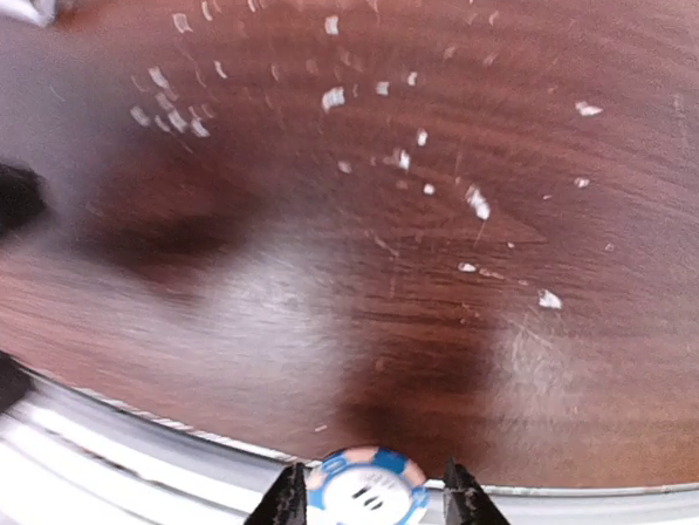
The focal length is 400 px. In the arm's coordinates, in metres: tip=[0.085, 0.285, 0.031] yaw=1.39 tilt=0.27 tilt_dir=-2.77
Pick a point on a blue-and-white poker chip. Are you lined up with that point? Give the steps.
Blue-and-white poker chip: at (368, 493)
Going straight down, the gripper lands at: (384, 435)
Gap right in the picture ≈ -0.006 m
Gap up in the picture ≈ -0.023 m
Picture right, in the arm's axes = (cos(yaw), sin(yaw)) = (cos(1.39), sin(1.39)) = (0.180, 0.984)
Picture up, in the arm's axes = (-sin(yaw), cos(yaw)) = (-0.984, 0.180)
Move = gap right × picture right + gap up × picture up = -0.006 × (0.180, 0.984) + (-0.023) × (-0.984, 0.180) = (0.022, -0.010) m
Target = tip + move = (0.085, 0.285) + (0.022, -0.010) = (0.107, 0.275) m
Distance to move = √(0.022² + (-0.010)²) = 0.024 m
Lined up (within 0.02 m)? 0.024 ≥ 0.02, so no
